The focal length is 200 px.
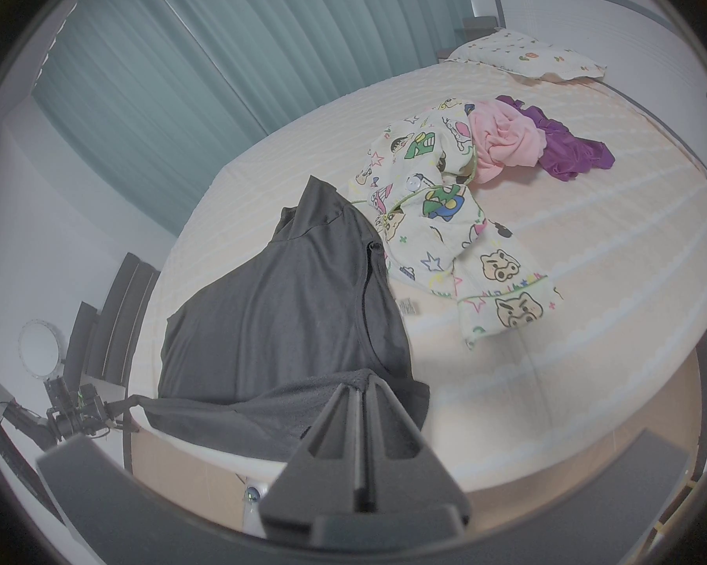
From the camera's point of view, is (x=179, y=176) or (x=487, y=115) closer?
(x=487, y=115)

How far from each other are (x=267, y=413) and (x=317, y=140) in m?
0.750

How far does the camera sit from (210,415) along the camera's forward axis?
23.0 cm

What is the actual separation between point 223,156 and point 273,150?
102.5cm

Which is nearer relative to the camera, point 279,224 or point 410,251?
point 410,251

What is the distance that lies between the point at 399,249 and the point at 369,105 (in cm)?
74.1

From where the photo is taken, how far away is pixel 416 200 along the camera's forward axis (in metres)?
0.194

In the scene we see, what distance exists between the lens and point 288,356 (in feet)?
0.831

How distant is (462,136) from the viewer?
0.196 m

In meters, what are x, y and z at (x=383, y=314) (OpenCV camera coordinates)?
(0.034, 0.037, 0.232)

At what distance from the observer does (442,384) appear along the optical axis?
0.580ft

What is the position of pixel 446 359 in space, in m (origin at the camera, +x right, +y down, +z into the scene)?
(0.093, 0.078, 0.186)

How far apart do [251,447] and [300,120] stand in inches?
51.23

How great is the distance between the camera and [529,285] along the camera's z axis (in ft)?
0.582

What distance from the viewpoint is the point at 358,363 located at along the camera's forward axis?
8.23 inches

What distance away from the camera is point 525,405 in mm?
135

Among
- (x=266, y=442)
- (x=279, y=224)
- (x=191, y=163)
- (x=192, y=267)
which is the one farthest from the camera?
(x=191, y=163)

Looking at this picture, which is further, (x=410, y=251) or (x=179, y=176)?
(x=179, y=176)

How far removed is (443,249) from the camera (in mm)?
192

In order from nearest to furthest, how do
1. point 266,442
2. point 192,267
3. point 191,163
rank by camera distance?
point 266,442 < point 192,267 < point 191,163

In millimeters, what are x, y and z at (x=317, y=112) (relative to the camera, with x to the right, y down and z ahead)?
(-196, -888, 857)

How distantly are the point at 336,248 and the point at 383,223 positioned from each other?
0.096m

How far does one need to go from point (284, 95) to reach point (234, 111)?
39.3cm
